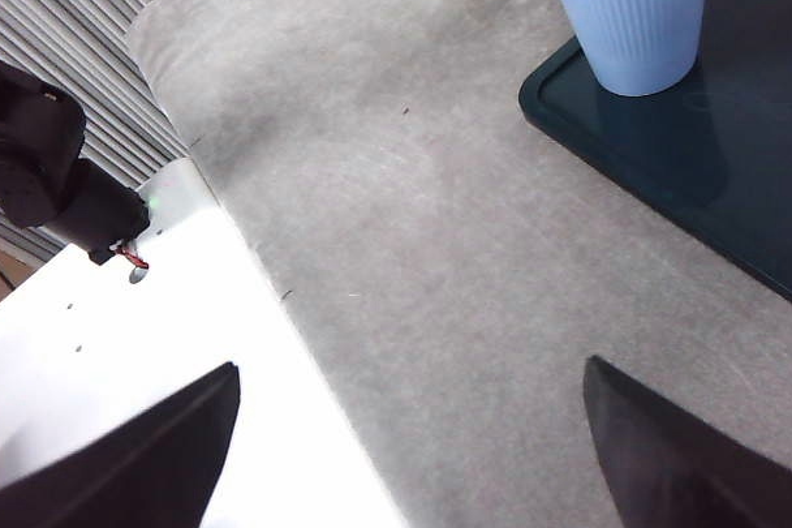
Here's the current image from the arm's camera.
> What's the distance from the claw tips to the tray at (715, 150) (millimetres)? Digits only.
250
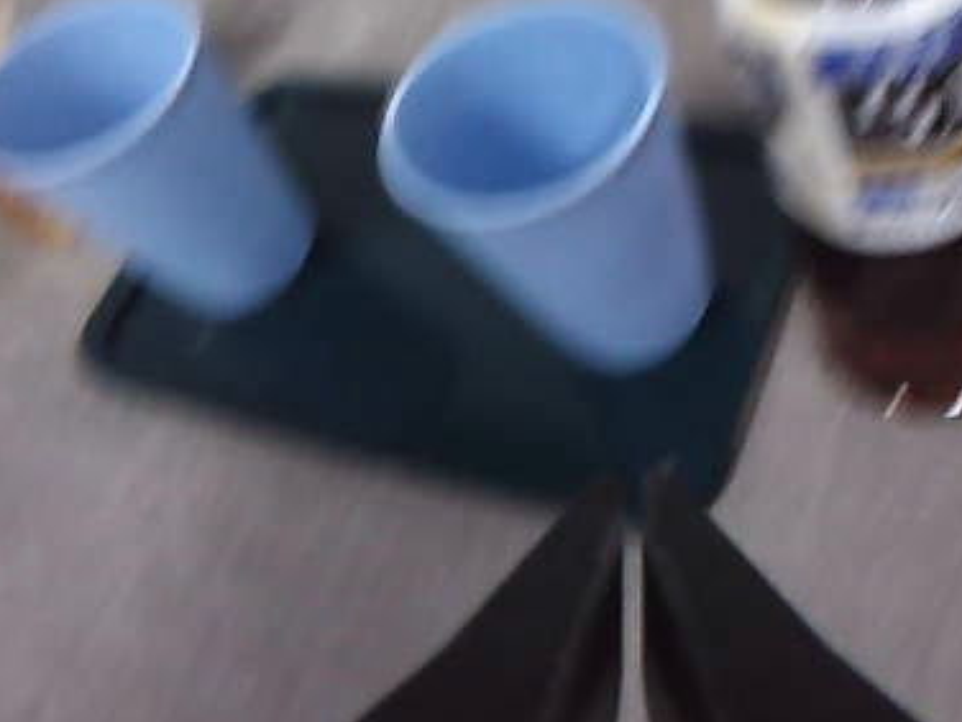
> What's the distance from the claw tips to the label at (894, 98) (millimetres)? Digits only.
136
